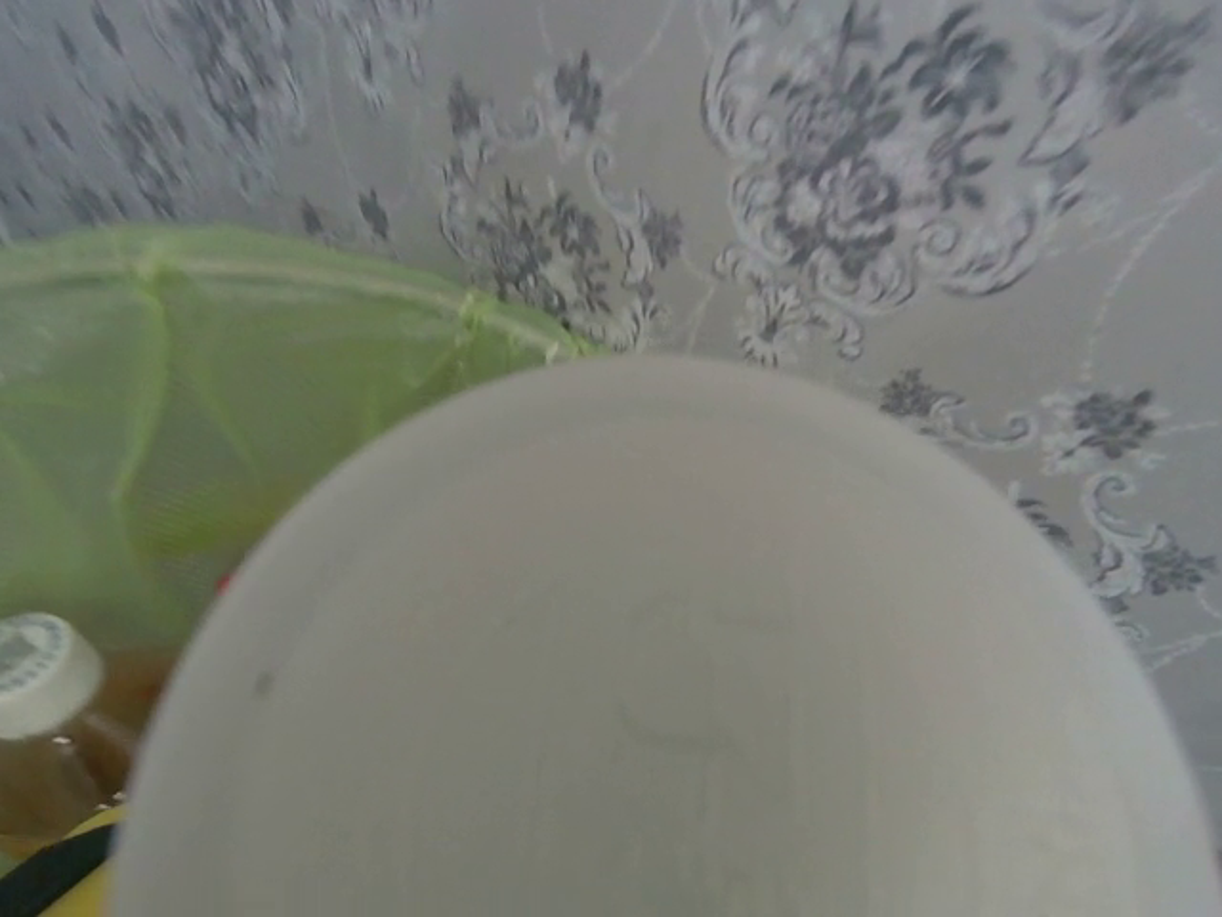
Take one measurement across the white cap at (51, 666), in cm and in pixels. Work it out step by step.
Real size ≈ 3.1 cm
Edge pixels: (51, 616), (51, 730)
Size in the image = 730 - 616 = 114 px
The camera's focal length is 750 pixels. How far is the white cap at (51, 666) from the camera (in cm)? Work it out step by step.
Depth = focal length * real size / size in the image = 750 * 3.1 / 114 = 20.4 cm
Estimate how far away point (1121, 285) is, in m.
0.112
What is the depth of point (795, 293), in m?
0.146
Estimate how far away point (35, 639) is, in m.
0.205
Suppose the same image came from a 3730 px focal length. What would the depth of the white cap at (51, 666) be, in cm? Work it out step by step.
Depth = focal length * real size / size in the image = 3730 * 3.1 / 114 = 101.4 cm
